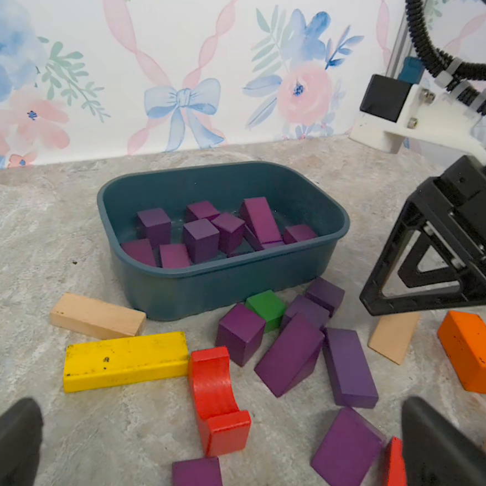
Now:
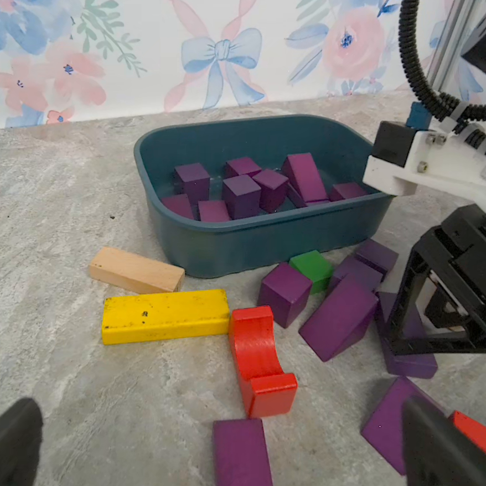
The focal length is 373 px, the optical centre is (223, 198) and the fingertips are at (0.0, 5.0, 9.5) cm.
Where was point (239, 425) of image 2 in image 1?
[197, 465]
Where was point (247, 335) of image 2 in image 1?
[205, 375]
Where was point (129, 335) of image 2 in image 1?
[90, 381]
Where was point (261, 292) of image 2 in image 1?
[219, 333]
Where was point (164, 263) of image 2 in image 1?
[126, 308]
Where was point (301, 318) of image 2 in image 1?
[256, 356]
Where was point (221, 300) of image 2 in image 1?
[181, 342]
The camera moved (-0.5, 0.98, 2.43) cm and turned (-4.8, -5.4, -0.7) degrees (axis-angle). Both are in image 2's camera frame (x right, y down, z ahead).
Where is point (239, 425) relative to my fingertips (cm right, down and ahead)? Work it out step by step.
Match in image 1: (197, 465)
Lens distortion: small
With the camera's turn undone = (197, 465) rotated by (4.8, 5.4, 0.7) degrees = (230, 420)
Shift in x = 230 - 239 = -9 px, too small to triangulate
Depth ≈ 21.1 cm
Right of the camera ≈ 0.9 cm
Down from the camera ≈ 12.0 cm
From the fingertips = (right, down, depth) - fingertips = (0.9, 12.0, 21.1) - (0.0, 5.0, 9.5) = (0.9, 7.0, 11.6) cm
Between the fingers? no
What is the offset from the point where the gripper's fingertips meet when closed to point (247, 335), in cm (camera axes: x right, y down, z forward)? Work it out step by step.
Match in image 1: (205, 375)
Lens distortion: small
With the camera's turn undone = (205, 375) rotated by (4.8, 5.4, 0.7) degrees = (238, 338)
Shift in x = 238 - 247 = -9 px, too small to triangulate
Depth ≈ 25.2 cm
Right of the camera ≈ 1.6 cm
Down from the camera ≈ 8.6 cm
From the fingertips = (right, down, depth) - fingertips = (1.6, 8.6, 25.2) - (0.0, 5.0, 9.5) = (1.6, 3.6, 15.7) cm
Between the fingers? no
